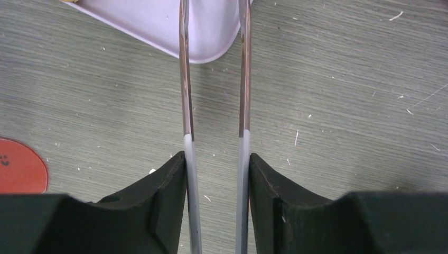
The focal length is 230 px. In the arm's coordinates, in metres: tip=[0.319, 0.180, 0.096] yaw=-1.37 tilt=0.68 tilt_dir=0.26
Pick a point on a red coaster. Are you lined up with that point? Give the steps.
Red coaster: pixel (24, 172)
Going straight down, the gripper lands at: (221, 131)
Error right in the image ≈ -0.218 m
Error up in the image ≈ -0.048 m
Image right, in the arm's axes = (cos(yaw), sin(yaw)) = (cos(-1.37), sin(-1.37)) = (0.199, -0.980)
Image up, in the arm's axes = (-sin(yaw), cos(yaw)) = (0.980, 0.199)
Move = error right * image right + error up * image up = -0.218 * (0.199, -0.980) + (-0.048) * (0.980, 0.199) = (-0.090, 0.204) m
Goal = tip + move = (0.319, 0.180) + (-0.090, 0.204) = (0.229, 0.384) m
Distance to move = sqrt((-0.090)^2 + 0.204^2) = 0.223 m
Lined up (within 0.02 m)? 0.223 >= 0.02, so no
